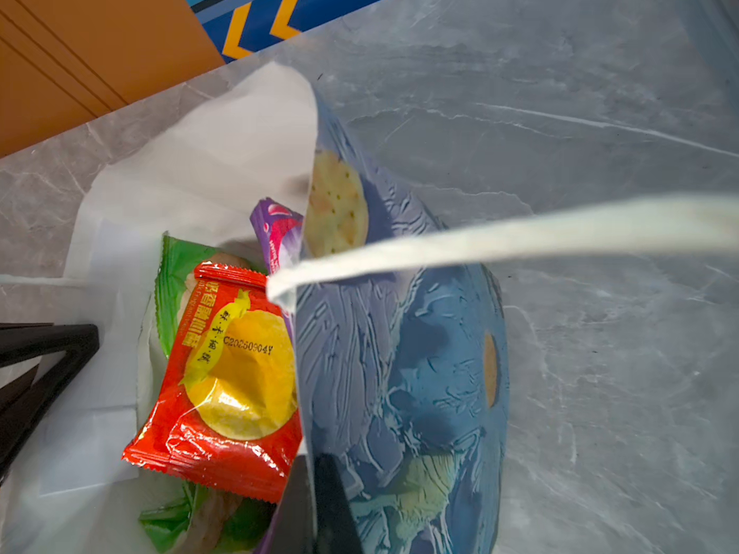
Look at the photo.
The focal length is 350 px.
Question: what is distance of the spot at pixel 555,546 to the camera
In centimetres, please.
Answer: 29.5 cm

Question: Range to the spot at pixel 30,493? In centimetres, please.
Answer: 13.5 cm

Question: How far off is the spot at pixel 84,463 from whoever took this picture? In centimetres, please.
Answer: 15.3 cm

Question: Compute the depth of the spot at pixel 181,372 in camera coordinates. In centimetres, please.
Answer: 16.4 cm

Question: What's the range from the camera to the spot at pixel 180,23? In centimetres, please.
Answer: 46.8 cm

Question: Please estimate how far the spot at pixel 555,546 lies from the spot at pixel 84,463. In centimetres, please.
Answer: 32.4 cm

